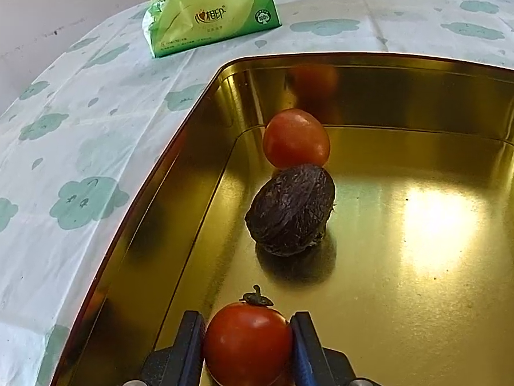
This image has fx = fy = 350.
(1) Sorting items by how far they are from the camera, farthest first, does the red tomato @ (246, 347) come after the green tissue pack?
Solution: yes
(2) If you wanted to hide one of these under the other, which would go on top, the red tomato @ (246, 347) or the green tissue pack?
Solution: the green tissue pack
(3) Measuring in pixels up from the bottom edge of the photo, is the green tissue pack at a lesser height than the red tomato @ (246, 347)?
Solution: no
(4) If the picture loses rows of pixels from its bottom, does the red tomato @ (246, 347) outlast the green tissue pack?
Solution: no
